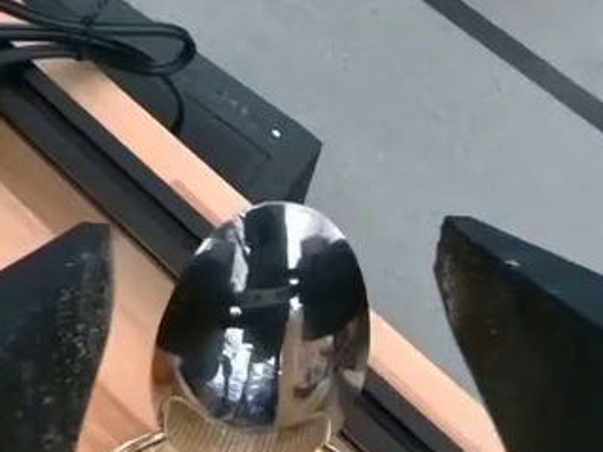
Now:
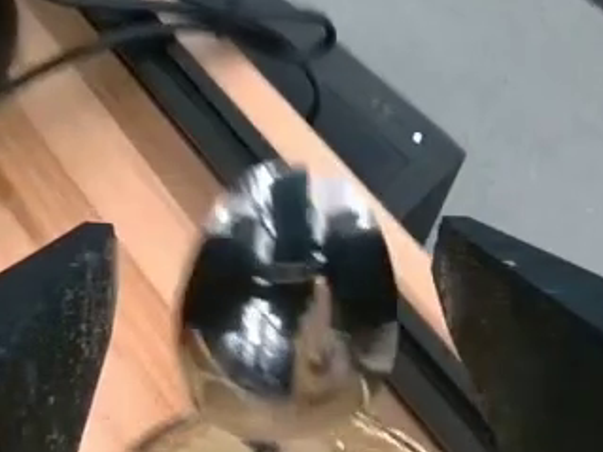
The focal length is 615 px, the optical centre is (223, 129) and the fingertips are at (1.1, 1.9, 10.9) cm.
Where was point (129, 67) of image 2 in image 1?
out of view
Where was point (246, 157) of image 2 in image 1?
[120, 179]
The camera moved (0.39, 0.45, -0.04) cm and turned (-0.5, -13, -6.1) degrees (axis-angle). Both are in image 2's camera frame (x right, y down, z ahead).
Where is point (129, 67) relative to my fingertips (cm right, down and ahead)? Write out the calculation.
In image 1: out of view, so can't triangulate
Estimated depth ≈ 24.1 cm
Right of the camera = (x − centre x) × depth ÷ focal length = (129 − 223) × 24.1 ÷ 615 = -3.7 cm
Down from the camera = (y − centre y) × depth ÷ focal length = (67 − 129) × 24.1 ÷ 615 = -2.4 cm
Offset = (right, down, depth) − fingertips = (-3.7, -2.4, 24.1) − (1.1, 1.9, 10.9) = (-4.8, -4.3, 13.2) cm
Between the fingers? no
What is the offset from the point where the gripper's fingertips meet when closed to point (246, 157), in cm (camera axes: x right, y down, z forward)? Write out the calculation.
In image 1: (120, 179)
Lens distortion: small
With the camera's turn undone = (120, 179) rotated by (0.5, 13, 6.1) degrees = (256, 169)
Parallax in y = 169 − 157 = 12 px
Pixels from centre = 169 − 129 = 40 px
Depth = (focal length × move down − pixels from centre × move ahead) ÷ parallax = (615 × 0.45 − 40 × (-0.04)) ÷ 12 = (276.75 − (-1.6)) ÷ 12 = 278.35 ÷ 12 = 23.2 cm
Right of the camera = (x − centre x) × depth ÷ focal length = (246 − 223) × 23.2 ÷ 615 = 0.9 cm
Down from the camera = (y − centre y) × depth ÷ focal length = (157 − 129) × 23.2 ÷ 615 = 1.1 cm
Offset = (right, down, depth) − fingertips = (0.9, 1.1, 23.2) − (1.1, 1.9, 10.9) = (-0.2, -0.8, 12.3) cm
Between the fingers? no
